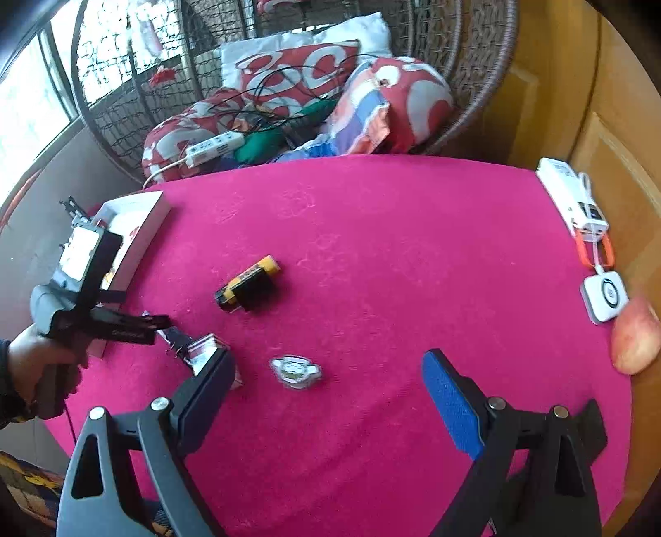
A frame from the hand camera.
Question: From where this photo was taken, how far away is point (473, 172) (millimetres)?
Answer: 321 millimetres

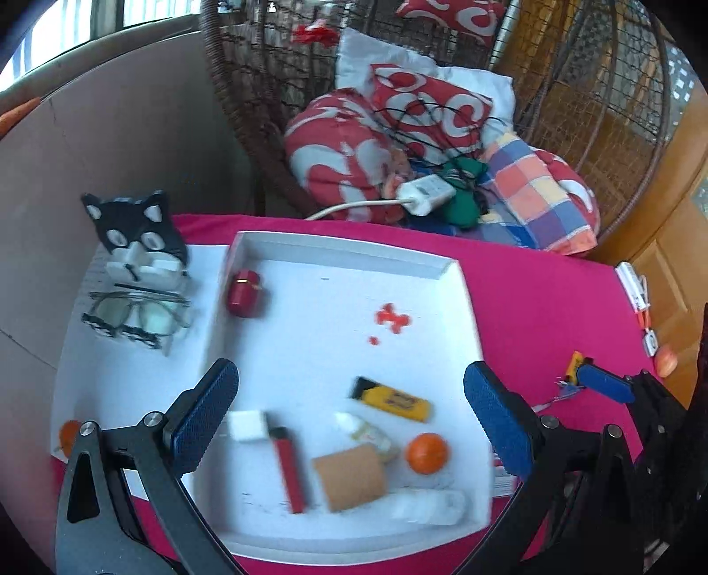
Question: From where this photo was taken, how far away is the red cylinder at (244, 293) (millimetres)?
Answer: 251 millimetres

